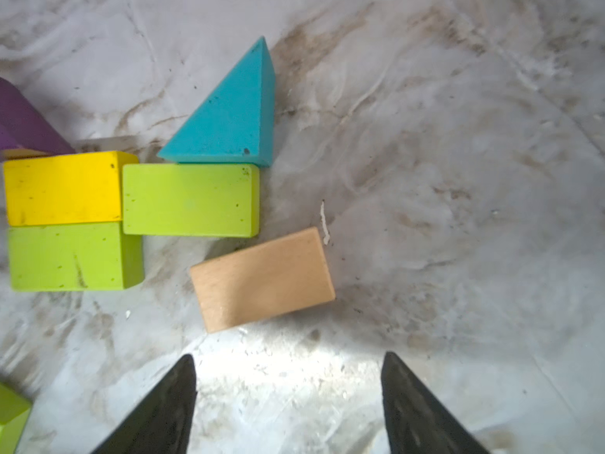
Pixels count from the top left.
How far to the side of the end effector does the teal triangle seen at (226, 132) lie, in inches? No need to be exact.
left: 1 inch
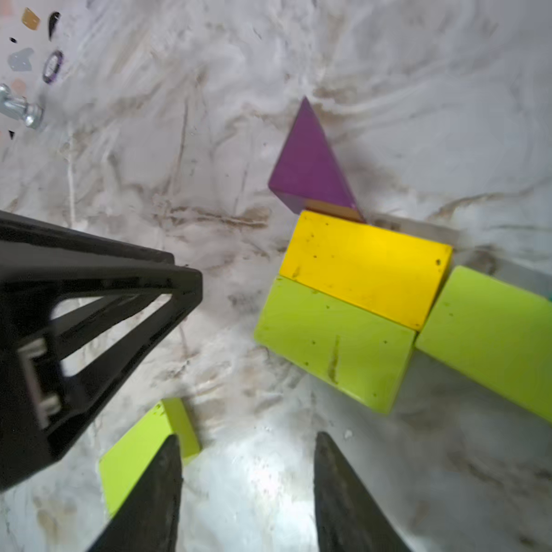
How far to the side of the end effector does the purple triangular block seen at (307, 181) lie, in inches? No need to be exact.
right: 1 inch
